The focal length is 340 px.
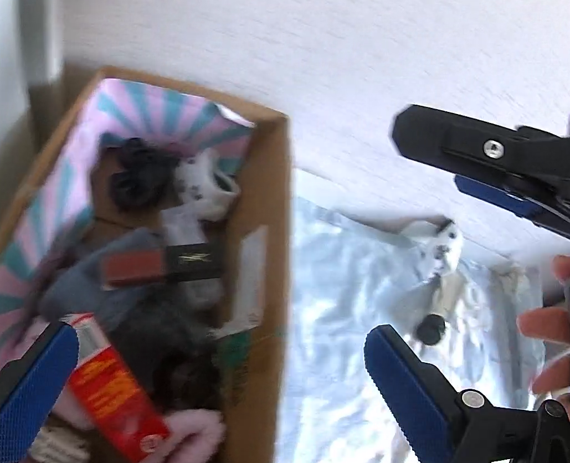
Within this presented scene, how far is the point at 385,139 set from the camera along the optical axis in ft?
1.037

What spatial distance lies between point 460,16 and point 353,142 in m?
0.165

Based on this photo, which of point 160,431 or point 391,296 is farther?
point 391,296

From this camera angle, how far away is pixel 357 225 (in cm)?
40.6

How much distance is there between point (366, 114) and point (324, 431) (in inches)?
11.68

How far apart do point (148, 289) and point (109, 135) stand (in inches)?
6.69

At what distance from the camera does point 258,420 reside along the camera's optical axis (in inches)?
6.90

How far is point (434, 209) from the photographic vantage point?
1.250 ft

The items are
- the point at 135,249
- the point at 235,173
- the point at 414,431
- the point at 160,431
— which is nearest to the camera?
the point at 414,431

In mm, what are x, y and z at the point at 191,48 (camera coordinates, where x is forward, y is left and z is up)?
(258, 74, 160)

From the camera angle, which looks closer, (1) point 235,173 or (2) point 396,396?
(2) point 396,396

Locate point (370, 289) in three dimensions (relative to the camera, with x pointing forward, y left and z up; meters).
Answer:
(0.386, -0.101, -0.066)

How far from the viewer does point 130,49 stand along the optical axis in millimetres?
255

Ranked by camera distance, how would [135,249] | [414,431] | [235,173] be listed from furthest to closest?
[235,173] → [135,249] → [414,431]

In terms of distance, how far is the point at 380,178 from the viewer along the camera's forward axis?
35.5cm

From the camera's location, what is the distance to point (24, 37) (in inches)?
7.33

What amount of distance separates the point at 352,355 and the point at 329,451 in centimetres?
10.4

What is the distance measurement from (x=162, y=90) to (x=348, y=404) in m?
0.349

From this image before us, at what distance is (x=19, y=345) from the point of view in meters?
0.173

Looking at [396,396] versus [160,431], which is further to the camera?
[160,431]

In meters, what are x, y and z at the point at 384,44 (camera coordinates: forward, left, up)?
(0.241, -0.087, 0.150)

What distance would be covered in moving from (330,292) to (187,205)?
17.8cm

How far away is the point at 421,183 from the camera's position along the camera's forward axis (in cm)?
35.2
